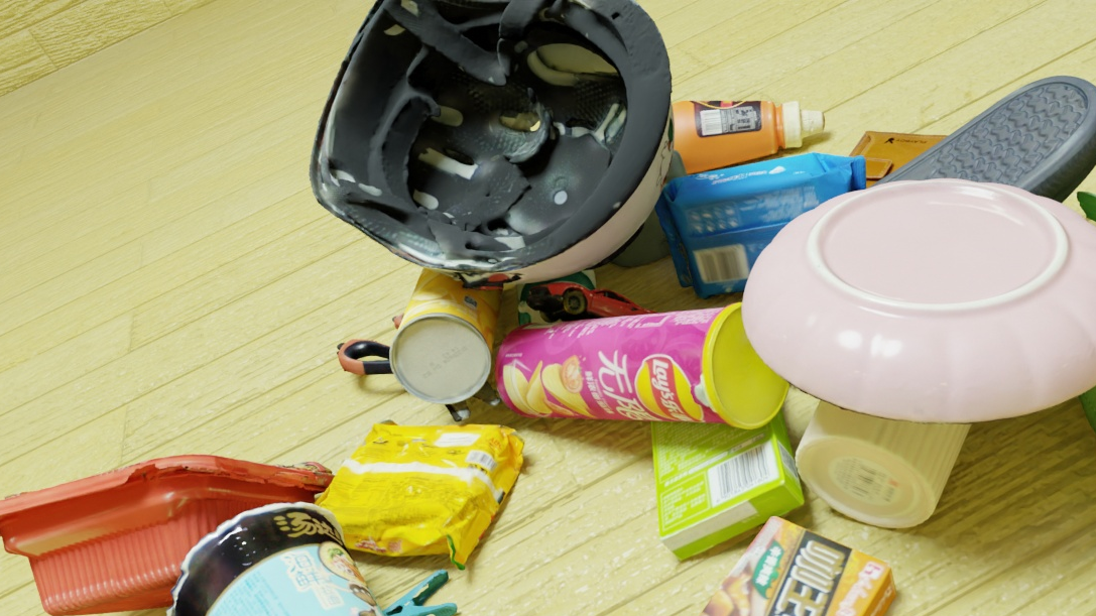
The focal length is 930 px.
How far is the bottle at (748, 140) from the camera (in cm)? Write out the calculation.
Edge pixels: (673, 130), (823, 130)
Actual span parallel to the image plane ≈ 13.8 cm
Span in pixels = 823 - 673 = 150 px
Distance = focal length × actual span / span in pixels = 930 × 13.8 / 150 = 85.6 cm
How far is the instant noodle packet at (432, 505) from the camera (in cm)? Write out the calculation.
Edge pixels: (318, 494), (506, 494)
Actual span parallel to the image plane ≈ 12.8 cm
Span in pixels = 506 - 318 = 188 px
Distance = focal length × actual span / span in pixels = 930 × 12.8 / 188 = 63.3 cm
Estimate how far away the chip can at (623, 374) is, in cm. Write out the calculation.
Edge pixels: (499, 394), (766, 366)
Actual span parallel to the image plane ≈ 17.2 cm
Span in pixels = √((766 - 499)² + (394 - 366)²) = 268 px
Distance = focal length × actual span / span in pixels = 930 × 17.2 / 268 = 59.7 cm
